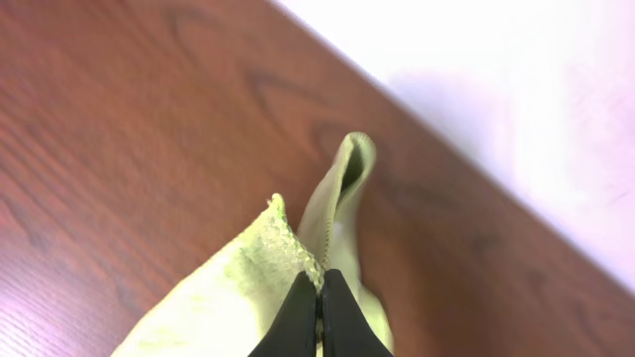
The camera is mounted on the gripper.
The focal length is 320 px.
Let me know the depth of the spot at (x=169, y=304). 0.275 m.
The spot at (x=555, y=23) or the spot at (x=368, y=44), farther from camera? The spot at (x=368, y=44).
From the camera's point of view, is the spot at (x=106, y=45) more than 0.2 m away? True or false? True.
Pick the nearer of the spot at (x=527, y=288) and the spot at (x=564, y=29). The spot at (x=564, y=29).
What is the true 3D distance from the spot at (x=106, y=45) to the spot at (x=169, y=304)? 0.255 m.
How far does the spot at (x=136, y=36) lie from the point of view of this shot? 0.323 m.
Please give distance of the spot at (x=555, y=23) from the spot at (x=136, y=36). 0.387 m.
